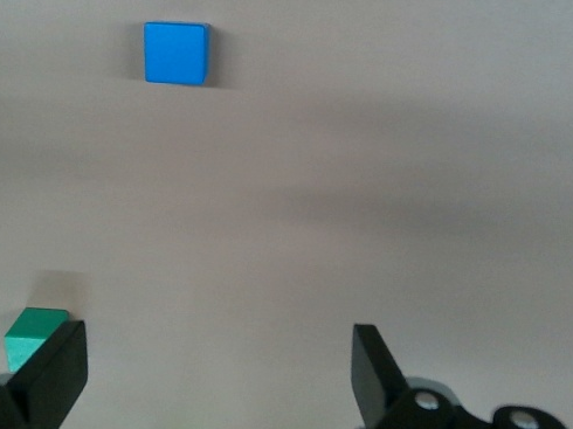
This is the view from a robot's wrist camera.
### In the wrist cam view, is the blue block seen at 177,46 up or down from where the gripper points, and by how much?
13.7cm up

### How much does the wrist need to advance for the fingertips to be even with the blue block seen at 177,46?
23.0cm

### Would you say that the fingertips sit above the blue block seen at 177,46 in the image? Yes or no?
no

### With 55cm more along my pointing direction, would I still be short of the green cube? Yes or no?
no

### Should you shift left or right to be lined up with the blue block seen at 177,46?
left

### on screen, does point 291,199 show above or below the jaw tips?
above

